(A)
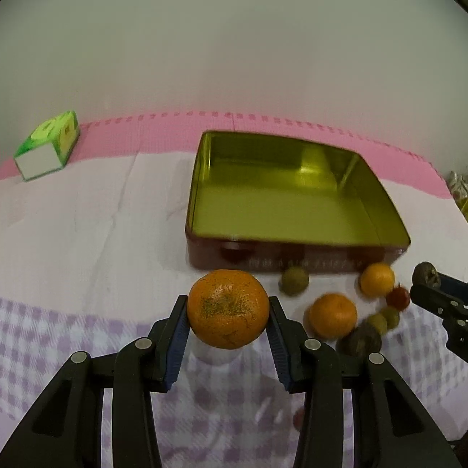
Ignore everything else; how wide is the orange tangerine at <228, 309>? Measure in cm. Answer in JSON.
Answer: {"estimate_cm": 4.0}
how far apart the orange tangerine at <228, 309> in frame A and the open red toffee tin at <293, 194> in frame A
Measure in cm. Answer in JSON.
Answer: {"estimate_cm": 21.5}
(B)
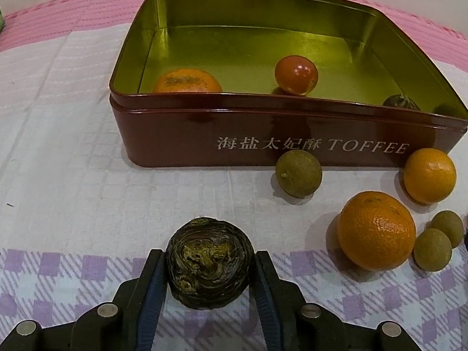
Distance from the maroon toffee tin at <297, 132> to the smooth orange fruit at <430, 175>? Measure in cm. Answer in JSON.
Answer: {"estimate_cm": 8.9}
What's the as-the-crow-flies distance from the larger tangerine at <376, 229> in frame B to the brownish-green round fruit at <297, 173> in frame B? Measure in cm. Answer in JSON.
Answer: {"estimate_cm": 4.7}
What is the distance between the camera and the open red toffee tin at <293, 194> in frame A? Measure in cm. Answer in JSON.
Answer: {"estimate_cm": 27.1}
